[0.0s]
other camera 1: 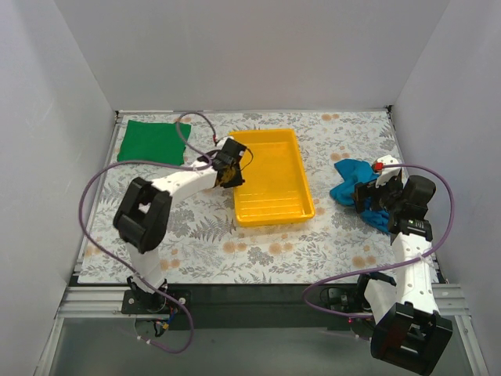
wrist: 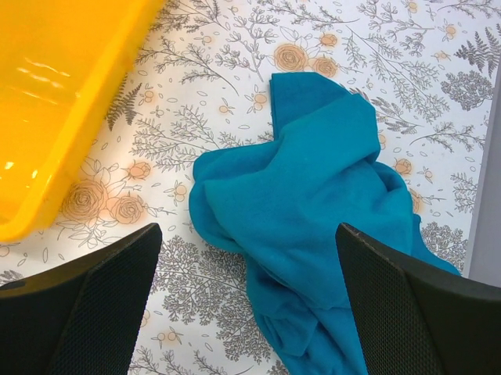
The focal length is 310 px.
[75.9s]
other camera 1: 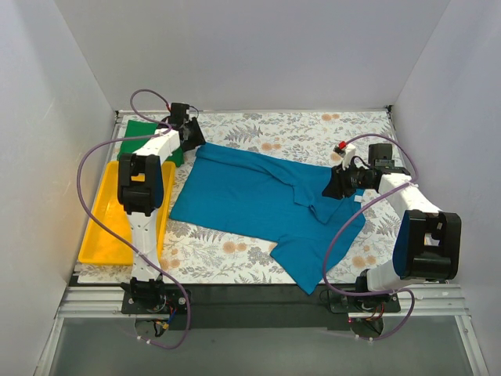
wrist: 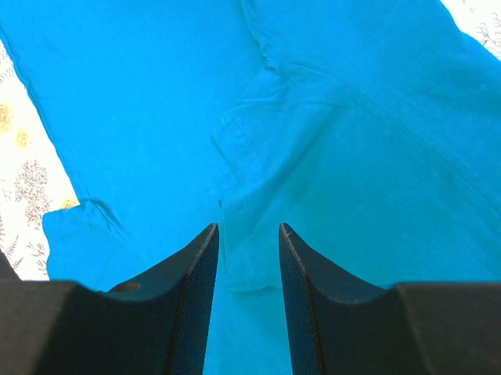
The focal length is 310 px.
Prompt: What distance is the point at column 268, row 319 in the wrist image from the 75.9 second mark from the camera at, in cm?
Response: The picture puts the point at column 268, row 319 in the wrist image from the 75.9 second mark at a depth of 23.3 centimetres.

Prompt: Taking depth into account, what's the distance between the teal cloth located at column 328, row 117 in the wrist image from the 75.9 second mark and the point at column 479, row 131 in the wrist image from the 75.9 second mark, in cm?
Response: The teal cloth located at column 328, row 117 in the wrist image from the 75.9 second mark and the point at column 479, row 131 in the wrist image from the 75.9 second mark are 8.8 centimetres apart.

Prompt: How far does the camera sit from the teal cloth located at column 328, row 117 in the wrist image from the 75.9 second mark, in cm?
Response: Measured from the camera, the teal cloth located at column 328, row 117 in the wrist image from the 75.9 second mark is 21.0 centimetres away.

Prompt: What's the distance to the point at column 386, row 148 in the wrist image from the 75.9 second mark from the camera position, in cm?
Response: Looking through the camera, the point at column 386, row 148 in the wrist image from the 75.9 second mark is about 20.0 centimetres away.

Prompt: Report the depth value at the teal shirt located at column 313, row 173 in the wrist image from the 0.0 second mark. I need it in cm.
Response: The teal shirt located at column 313, row 173 in the wrist image from the 0.0 second mark appears at a camera distance of 20.4 centimetres.

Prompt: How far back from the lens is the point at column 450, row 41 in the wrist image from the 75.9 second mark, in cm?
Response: The estimated depth of the point at column 450, row 41 in the wrist image from the 75.9 second mark from the camera is 18.5 centimetres.

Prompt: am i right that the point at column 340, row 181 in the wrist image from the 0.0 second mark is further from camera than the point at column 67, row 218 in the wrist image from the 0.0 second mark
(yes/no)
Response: no

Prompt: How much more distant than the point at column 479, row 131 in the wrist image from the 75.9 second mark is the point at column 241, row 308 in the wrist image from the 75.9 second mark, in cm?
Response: How much farther the point at column 241, row 308 in the wrist image from the 75.9 second mark is than the point at column 479, row 131 in the wrist image from the 75.9 second mark from the camera: 6.1 centimetres.

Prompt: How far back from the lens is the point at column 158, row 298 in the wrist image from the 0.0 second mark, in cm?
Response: The distance from the camera to the point at column 158, row 298 in the wrist image from the 0.0 second mark comes out to 26.9 centimetres.

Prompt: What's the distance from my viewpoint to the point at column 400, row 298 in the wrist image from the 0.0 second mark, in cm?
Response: The estimated depth of the point at column 400, row 298 in the wrist image from the 0.0 second mark from the camera is 8.6 centimetres.

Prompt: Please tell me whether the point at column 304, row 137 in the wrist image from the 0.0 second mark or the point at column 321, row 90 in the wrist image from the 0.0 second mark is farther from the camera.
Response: Checking the point at column 304, row 137 in the wrist image from the 0.0 second mark against the point at column 321, row 90 in the wrist image from the 0.0 second mark, the farther from the camera turns out to be the point at column 321, row 90 in the wrist image from the 0.0 second mark.

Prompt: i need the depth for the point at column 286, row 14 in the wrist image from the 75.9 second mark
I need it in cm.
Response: The camera is separated from the point at column 286, row 14 in the wrist image from the 75.9 second mark by 22.3 centimetres.

